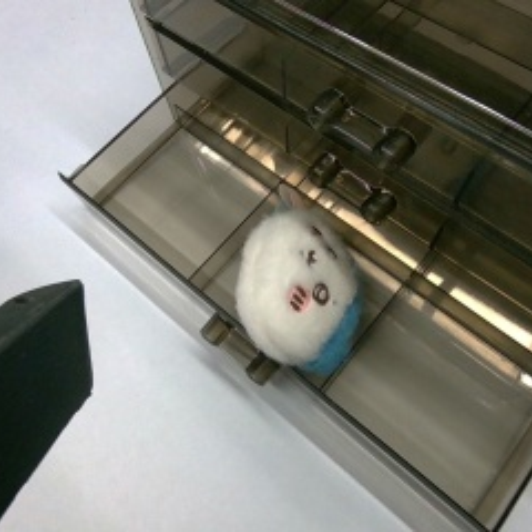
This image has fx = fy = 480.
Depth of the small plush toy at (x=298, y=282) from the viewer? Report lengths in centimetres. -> 16.8 cm
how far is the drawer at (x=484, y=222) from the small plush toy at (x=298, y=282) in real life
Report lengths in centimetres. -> 6.3 cm
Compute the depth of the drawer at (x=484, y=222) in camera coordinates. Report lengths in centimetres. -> 15.0 cm
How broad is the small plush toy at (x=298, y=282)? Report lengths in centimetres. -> 4.5 cm
